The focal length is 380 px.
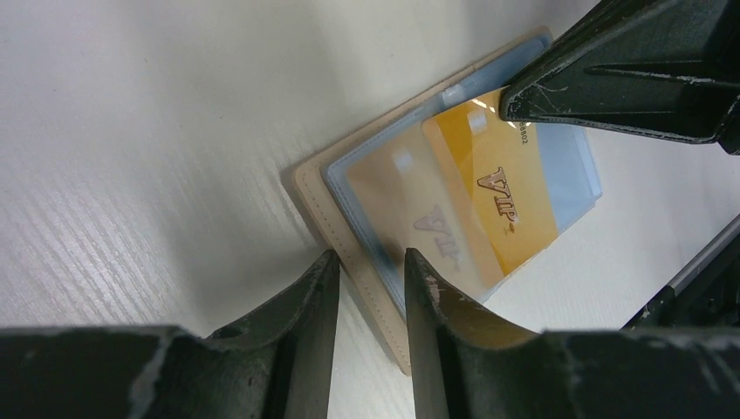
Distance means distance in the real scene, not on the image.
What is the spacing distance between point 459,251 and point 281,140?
91 mm

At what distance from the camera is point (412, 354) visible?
0.115m

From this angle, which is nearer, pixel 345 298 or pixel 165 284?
pixel 165 284

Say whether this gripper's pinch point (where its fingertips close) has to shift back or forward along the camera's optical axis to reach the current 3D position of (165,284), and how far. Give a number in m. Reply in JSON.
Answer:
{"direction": "back", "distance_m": 0.024}

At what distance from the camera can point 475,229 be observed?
0.173 m

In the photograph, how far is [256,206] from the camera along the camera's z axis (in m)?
0.137

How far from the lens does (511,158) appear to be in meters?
0.177

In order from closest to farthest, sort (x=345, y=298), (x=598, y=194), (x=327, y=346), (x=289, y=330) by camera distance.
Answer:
(x=289, y=330), (x=327, y=346), (x=345, y=298), (x=598, y=194)

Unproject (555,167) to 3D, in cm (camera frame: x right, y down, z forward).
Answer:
(9.2, -2.2, 19.2)

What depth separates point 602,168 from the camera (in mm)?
226

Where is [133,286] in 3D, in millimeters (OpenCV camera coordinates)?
(-79, 25, 122)

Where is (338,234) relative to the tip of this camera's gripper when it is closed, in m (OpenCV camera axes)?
(-0.013, -0.009, 0.001)

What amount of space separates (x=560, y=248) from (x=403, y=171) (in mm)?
116

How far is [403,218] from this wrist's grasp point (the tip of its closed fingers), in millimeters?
22

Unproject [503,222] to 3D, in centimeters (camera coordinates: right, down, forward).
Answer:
(6.0, 0.5, 17.8)

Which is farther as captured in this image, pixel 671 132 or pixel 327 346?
pixel 671 132

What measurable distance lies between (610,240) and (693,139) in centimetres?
10.4

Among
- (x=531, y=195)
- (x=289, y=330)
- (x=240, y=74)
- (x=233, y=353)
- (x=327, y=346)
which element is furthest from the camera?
(x=531, y=195)

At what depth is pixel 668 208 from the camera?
0.263 m

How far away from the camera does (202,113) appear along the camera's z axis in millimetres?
127

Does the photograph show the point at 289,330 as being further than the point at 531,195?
No

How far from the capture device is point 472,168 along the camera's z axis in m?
0.169

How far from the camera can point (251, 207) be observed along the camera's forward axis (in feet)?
0.447

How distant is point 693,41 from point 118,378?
0.183 meters

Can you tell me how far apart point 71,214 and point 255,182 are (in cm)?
5.5

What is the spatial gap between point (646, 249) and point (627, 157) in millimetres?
67

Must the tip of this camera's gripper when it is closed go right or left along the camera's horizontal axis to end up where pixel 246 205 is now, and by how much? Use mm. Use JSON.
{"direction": "left", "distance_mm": 45}
